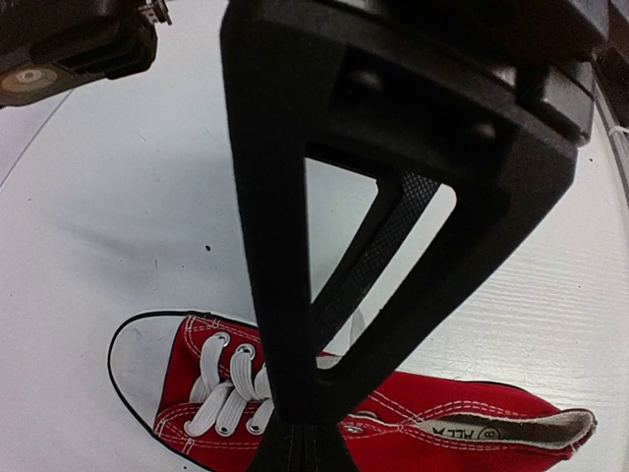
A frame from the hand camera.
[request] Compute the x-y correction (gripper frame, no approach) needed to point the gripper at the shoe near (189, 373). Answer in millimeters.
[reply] left by 59 mm, down by 43 mm
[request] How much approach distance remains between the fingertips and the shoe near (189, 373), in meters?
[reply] approx. 0.043 m
